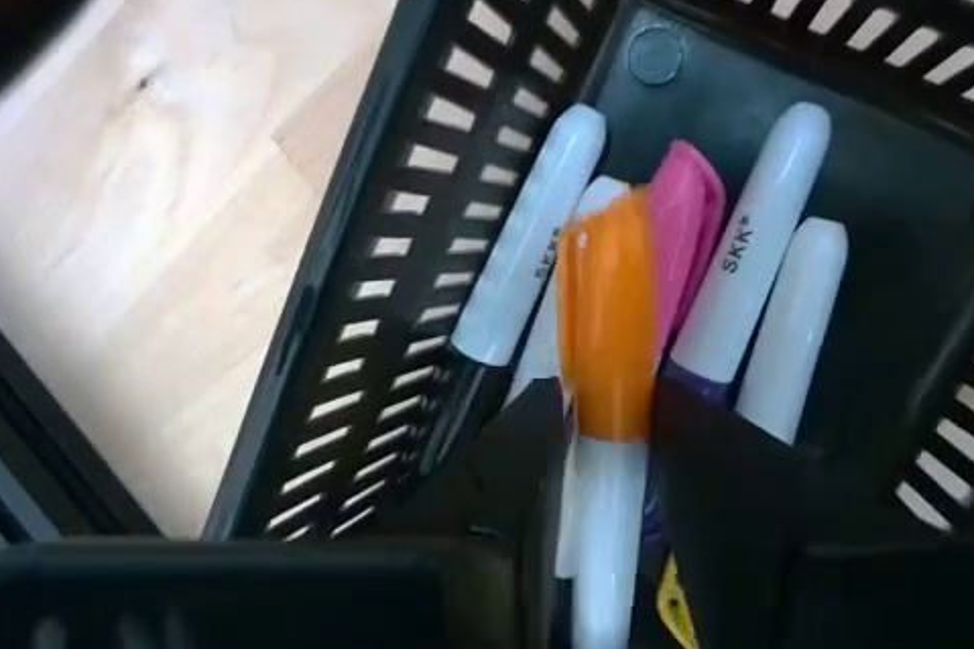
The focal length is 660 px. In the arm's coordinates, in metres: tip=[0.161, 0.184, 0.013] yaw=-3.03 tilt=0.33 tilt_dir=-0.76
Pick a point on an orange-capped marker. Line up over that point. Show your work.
Orange-capped marker: at (606, 381)
Spot straight below the gripper: (612, 410)
Gap right in the picture ≈ 0.000 m
Gap up in the picture ≈ 0.008 m
Picture right, in the arm's axes = (cos(yaw), sin(yaw)) = (cos(-3.03), sin(-3.03)) = (-0.994, -0.111)
Picture up, in the arm's axes = (-sin(yaw), cos(yaw)) = (0.111, -0.994)
Move = gap right * picture right + gap up * picture up = 0.000 * (-0.994, -0.111) + 0.008 * (0.111, -0.994) = (0.001, -0.008) m
Target = tip + move = (0.161, 0.184) + (0.001, -0.008) = (0.162, 0.176) m
Distance to move = sqrt(0.001^2 + (-0.008)^2) = 0.008 m
Already lined up (within 0.02 m)? 0.008 < 0.02, so yes
